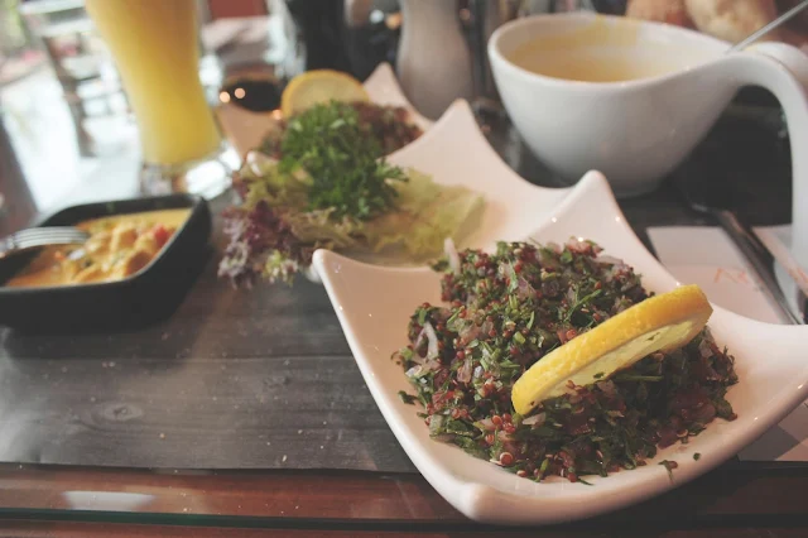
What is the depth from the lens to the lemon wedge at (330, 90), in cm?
59.8
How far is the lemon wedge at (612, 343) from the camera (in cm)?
28.5
